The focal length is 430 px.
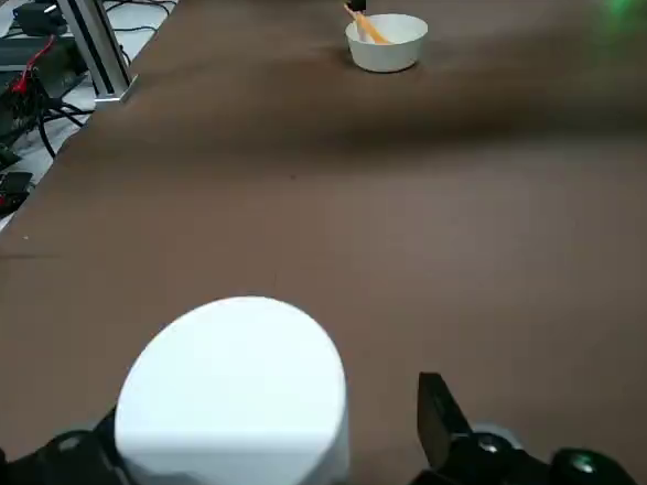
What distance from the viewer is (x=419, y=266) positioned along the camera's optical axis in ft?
1.193

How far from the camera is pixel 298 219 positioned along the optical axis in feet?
1.360

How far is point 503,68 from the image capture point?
1.978 feet

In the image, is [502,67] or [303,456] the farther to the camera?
[502,67]

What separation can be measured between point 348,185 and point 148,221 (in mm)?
207

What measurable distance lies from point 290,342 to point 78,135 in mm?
571

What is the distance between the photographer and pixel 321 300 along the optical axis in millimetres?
346

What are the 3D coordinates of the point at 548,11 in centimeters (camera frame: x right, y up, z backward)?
(39.1, 40.2, -74.0)

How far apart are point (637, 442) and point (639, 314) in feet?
0.329

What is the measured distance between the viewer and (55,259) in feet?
1.315

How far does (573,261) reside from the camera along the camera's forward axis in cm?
35.5

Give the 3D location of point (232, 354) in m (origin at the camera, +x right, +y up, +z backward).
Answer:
(-0.025, -0.031, -0.117)

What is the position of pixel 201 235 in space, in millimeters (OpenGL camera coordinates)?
(-117, 7, -409)

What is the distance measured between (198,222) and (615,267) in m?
0.371

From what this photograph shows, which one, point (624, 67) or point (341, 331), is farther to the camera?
point (624, 67)

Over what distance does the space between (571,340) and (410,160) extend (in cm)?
24.3

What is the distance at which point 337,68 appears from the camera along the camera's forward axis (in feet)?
2.107

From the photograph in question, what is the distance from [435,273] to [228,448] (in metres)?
0.282

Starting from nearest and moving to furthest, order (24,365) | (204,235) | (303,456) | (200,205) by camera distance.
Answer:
(303,456) → (24,365) → (204,235) → (200,205)

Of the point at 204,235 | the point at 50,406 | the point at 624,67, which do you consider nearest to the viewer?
the point at 50,406

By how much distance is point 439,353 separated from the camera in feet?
1.004

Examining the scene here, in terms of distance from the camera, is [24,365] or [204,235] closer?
[24,365]

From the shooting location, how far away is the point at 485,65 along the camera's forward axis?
24.22 inches
